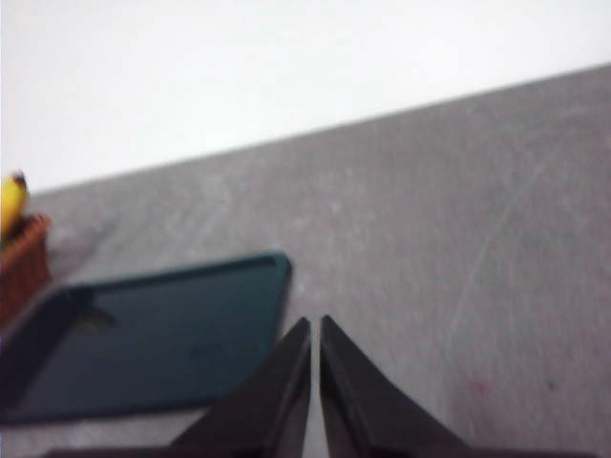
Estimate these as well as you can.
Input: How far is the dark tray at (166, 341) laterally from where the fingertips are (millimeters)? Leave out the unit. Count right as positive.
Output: -119
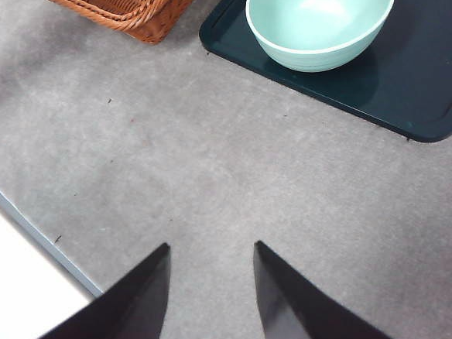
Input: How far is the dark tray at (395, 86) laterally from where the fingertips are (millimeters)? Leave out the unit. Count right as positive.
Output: 159
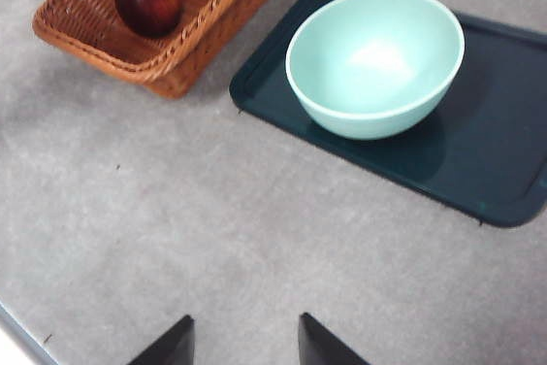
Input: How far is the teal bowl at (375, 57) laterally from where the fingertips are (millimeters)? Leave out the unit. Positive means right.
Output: 108
